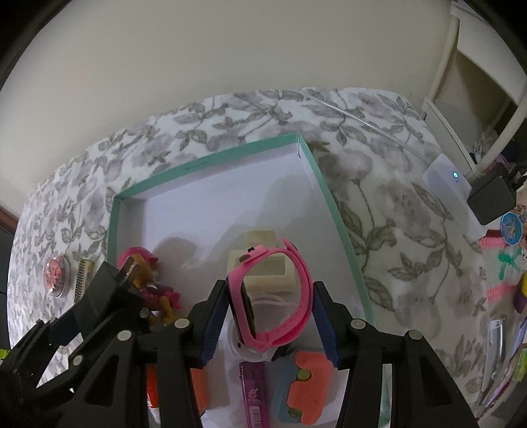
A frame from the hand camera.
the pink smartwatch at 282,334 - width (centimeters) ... 4.8
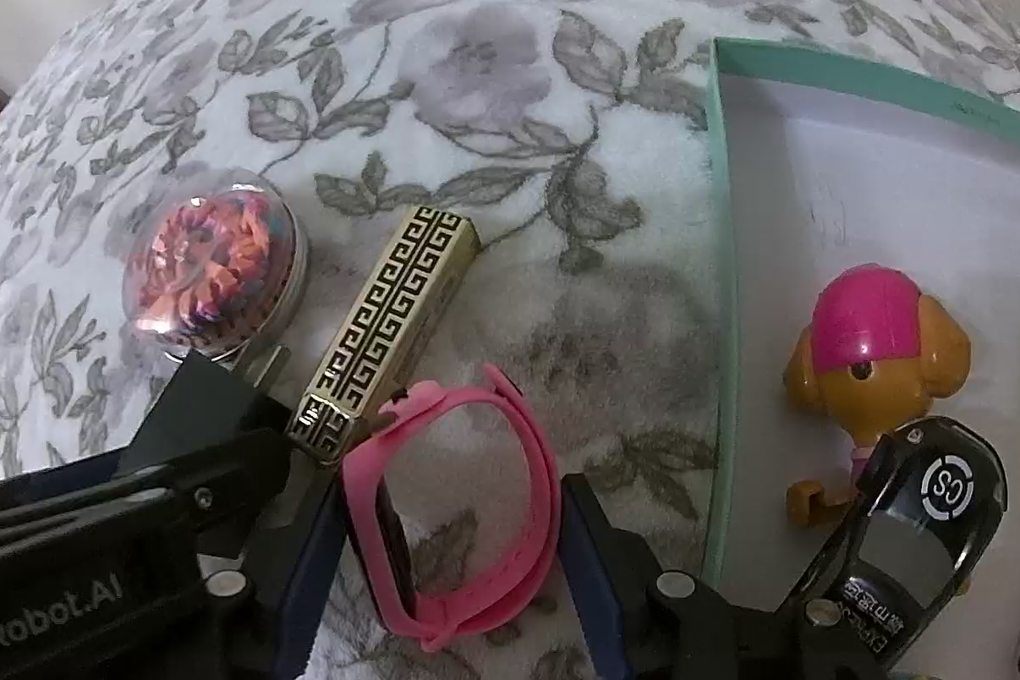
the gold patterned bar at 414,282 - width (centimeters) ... 2.3
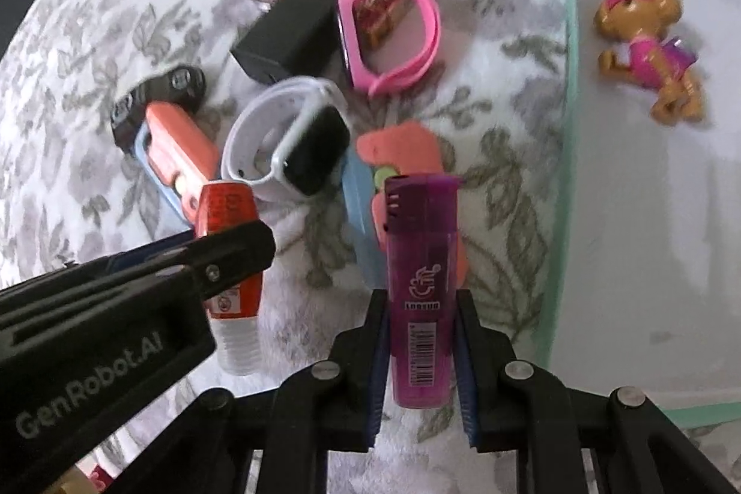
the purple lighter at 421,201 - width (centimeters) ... 1.9
